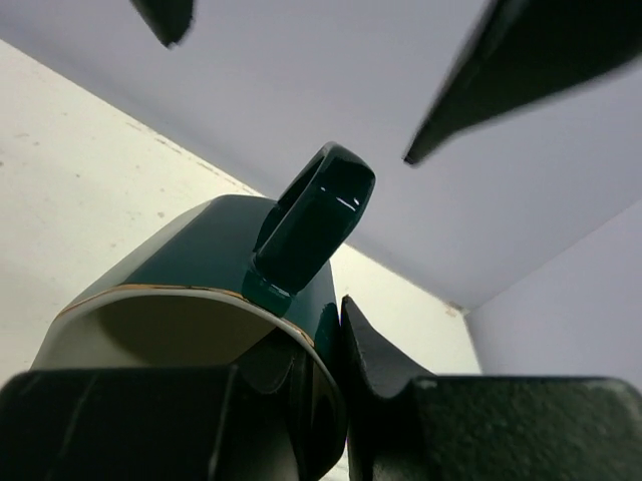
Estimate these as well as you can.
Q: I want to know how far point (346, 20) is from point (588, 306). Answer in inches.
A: Estimated: 24.8 in.
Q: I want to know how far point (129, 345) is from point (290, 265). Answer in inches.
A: Estimated: 2.8 in.
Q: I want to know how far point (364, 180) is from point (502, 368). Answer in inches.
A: Estimated: 31.8 in.
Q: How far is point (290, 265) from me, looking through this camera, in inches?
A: That's 3.7 in.
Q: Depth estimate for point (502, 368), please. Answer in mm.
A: Around 783 mm.
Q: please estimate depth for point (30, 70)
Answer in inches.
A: 19.9 in from the camera.
